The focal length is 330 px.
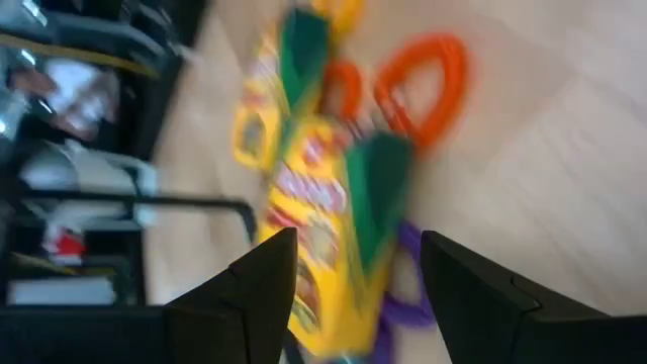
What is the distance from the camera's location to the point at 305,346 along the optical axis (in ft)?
0.48

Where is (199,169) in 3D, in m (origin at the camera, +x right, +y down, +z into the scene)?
(-0.151, -0.019, 0.389)

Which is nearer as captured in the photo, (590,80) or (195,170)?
(590,80)

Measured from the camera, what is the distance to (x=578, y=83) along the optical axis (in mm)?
109

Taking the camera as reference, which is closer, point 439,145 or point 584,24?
point 584,24

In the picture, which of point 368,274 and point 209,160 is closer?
point 368,274

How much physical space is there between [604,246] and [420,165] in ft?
0.24

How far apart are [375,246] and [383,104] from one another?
0.08 metres

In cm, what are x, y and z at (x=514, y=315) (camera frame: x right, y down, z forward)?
(3.5, 2.5, 6.1)

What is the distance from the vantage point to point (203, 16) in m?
0.44

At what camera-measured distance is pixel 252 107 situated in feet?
0.73

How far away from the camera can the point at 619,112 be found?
0.10 meters

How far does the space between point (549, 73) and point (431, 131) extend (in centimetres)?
4.8

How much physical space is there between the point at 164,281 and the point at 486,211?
0.44m

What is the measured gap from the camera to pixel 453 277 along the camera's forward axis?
83 millimetres

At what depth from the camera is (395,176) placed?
0.475ft

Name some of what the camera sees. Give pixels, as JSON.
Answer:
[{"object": "purple ring", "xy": [405, 268]}]

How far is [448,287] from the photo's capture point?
0.281 ft
